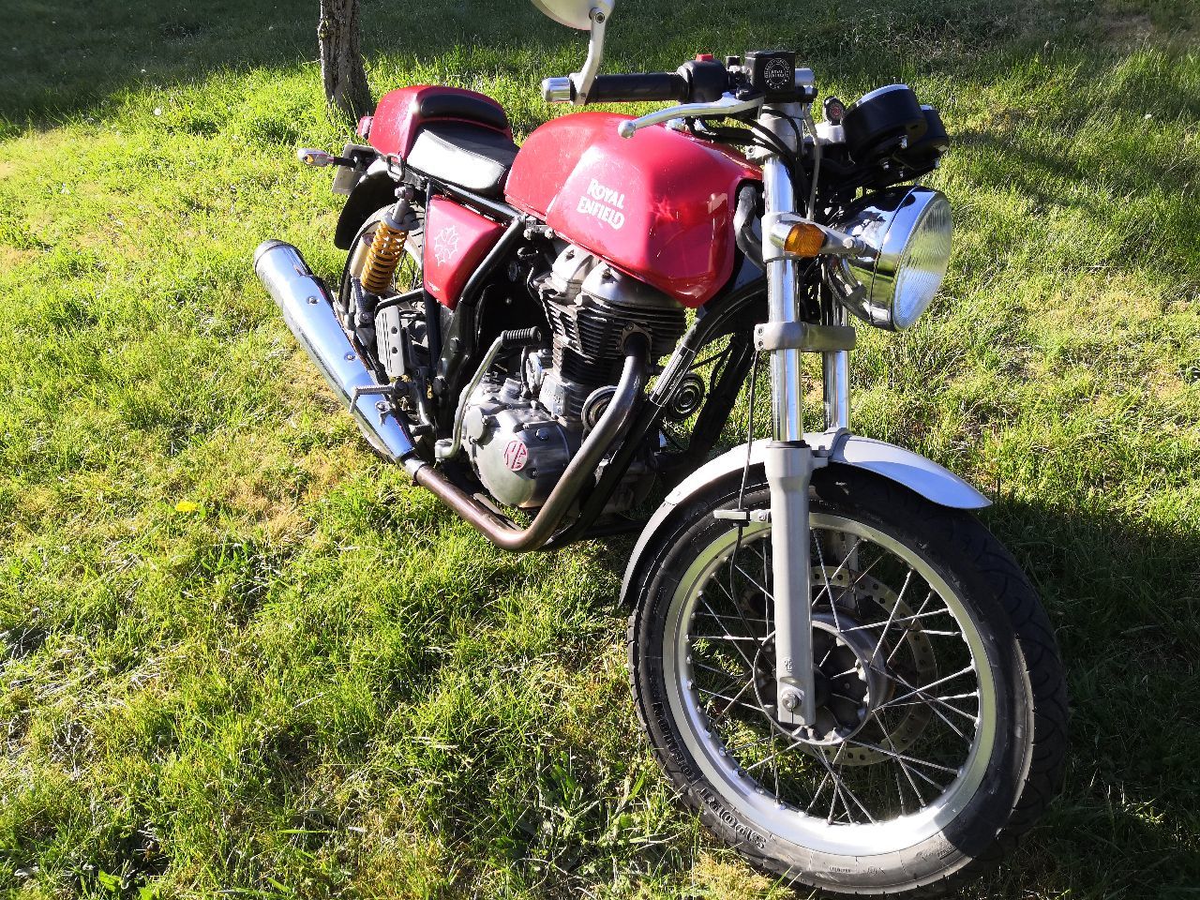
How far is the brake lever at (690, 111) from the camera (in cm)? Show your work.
Edge pixels: (617, 129), (759, 98)
Actual size ≈ 16.8 cm
Size in the image = √((759 − 617)² + (129 − 98)²) = 145 px
Focal length ≈ 940 px
Distance = focal length × actual size / size in the image = 940 × 16.8 / 145 = 108.9 cm
